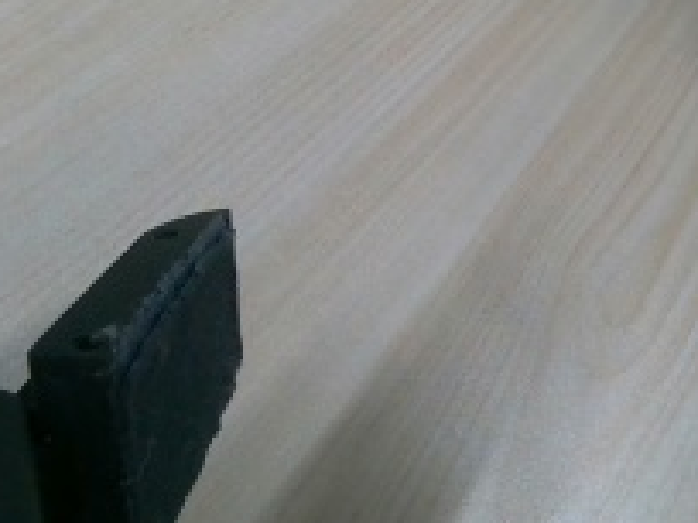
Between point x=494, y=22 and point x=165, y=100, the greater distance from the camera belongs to point x=494, y=22.
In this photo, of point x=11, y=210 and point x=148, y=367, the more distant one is point x=11, y=210.
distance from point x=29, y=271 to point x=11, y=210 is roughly 1.3 cm
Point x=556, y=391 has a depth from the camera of 14.8 cm.
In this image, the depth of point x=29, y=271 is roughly 13.2 cm.
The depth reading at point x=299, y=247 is 14.8 cm.
